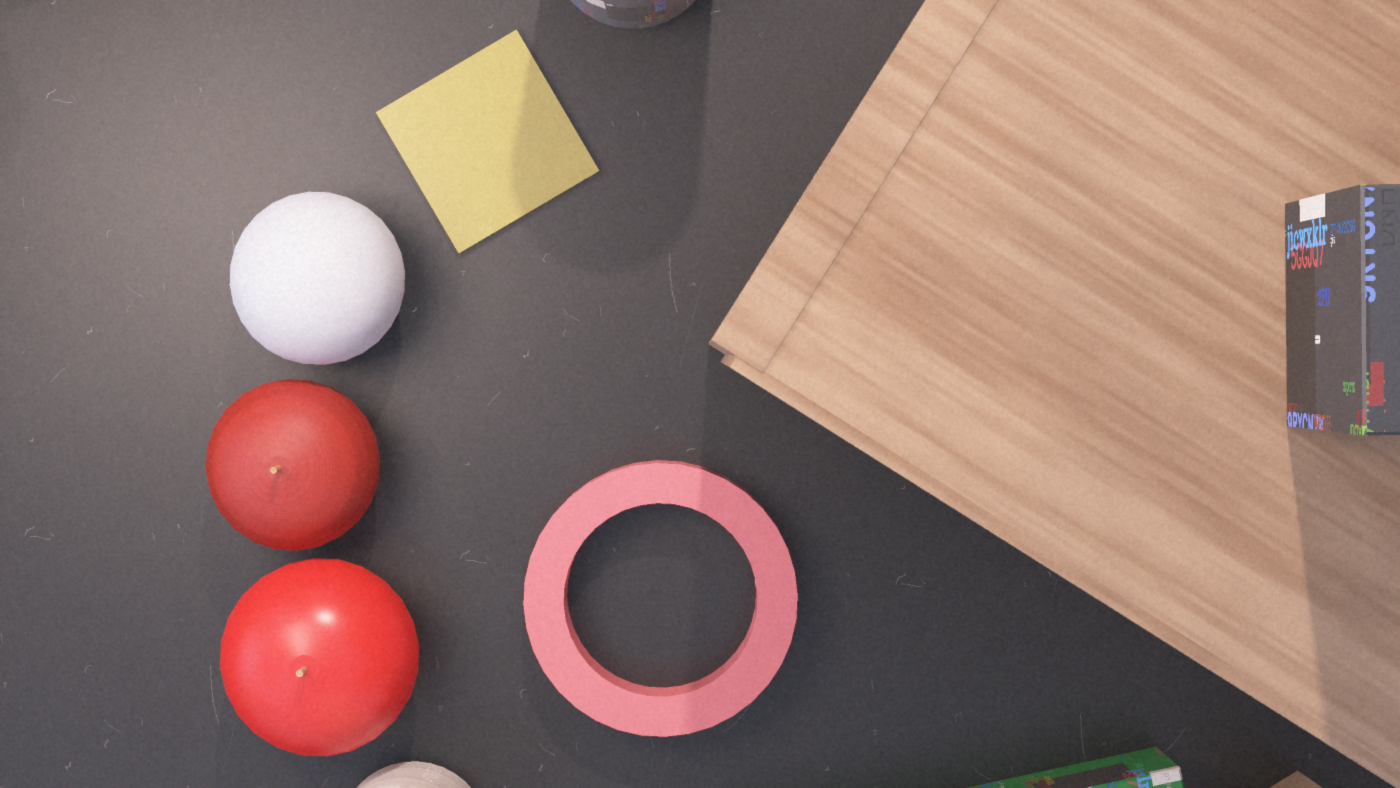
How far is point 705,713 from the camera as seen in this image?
0.885 meters

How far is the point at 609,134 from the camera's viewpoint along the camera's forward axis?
0.904 m

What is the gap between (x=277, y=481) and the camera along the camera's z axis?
0.846 meters

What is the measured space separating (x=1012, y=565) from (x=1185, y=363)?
1.051 feet

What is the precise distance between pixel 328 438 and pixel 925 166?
0.333 meters

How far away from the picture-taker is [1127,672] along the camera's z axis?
0.908 m

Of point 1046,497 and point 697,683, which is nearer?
point 1046,497

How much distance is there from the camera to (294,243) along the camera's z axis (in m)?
0.841

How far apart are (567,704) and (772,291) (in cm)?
35.5

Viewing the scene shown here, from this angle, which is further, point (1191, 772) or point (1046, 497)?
point (1191, 772)

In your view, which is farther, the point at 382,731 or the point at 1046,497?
the point at 382,731

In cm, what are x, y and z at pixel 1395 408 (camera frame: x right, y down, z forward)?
(16.2, 0.3, 52.7)

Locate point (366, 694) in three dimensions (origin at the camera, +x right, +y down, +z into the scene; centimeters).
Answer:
(-12.5, 11.2, 84.5)

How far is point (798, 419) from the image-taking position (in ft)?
2.974

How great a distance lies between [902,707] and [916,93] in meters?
0.376

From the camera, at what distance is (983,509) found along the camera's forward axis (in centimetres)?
59.7

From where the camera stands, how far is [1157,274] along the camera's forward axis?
59.6 centimetres
